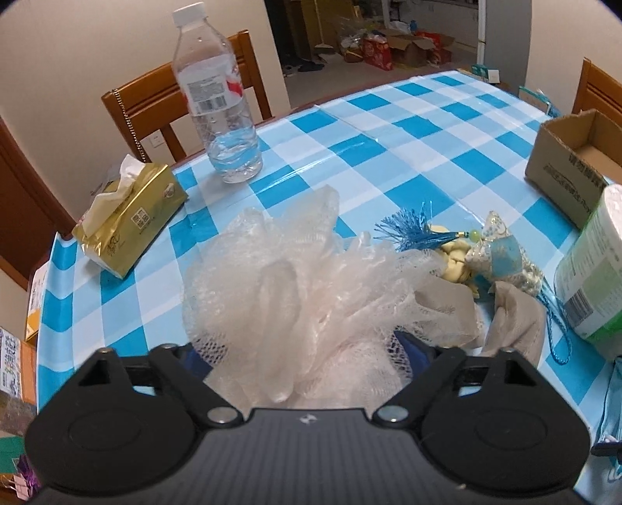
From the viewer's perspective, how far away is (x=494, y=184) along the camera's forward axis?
0.281 metres

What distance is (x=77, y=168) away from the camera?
1386 millimetres

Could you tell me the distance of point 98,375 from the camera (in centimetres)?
7.1

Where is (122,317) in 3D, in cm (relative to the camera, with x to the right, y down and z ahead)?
(-19.6, 5.9, 25.7)

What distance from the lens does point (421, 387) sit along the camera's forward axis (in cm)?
6.9

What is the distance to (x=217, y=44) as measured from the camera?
21.6 centimetres

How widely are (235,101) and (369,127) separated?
0.203 meters

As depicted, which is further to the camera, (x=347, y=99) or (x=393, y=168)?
(x=347, y=99)

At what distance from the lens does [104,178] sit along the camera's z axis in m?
1.505

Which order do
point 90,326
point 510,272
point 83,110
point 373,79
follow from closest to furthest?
1. point 510,272
2. point 90,326
3. point 83,110
4. point 373,79

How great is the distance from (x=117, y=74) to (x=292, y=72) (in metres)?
2.129

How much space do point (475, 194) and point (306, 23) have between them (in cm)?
367.6

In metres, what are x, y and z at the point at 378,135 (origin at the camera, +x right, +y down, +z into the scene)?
(0.097, -0.173, 0.365)

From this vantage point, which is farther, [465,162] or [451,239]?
[465,162]

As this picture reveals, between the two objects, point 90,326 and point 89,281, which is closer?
point 90,326

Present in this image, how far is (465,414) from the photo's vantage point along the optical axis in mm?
54

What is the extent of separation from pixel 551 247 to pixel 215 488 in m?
0.327

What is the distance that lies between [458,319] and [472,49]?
4406 mm

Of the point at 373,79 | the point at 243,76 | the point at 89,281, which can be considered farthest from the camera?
the point at 373,79

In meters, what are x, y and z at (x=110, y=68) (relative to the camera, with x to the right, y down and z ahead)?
(-1.153, -1.124, 1.107)

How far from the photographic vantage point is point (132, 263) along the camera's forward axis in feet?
0.951

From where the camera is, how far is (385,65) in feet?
8.137

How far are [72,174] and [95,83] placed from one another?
62.6 cm
